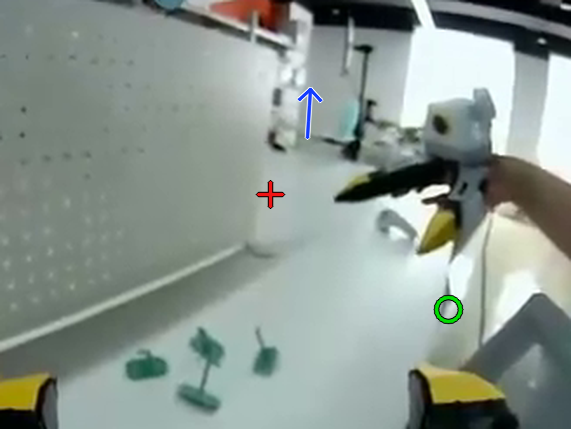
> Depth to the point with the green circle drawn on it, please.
Roughly 22.7 inches.
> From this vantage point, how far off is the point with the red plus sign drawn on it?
Roughly 43.8 inches.
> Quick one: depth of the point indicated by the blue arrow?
Roughly 206.4 inches.
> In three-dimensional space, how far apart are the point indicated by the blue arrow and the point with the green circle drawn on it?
Roughly 199.7 inches.
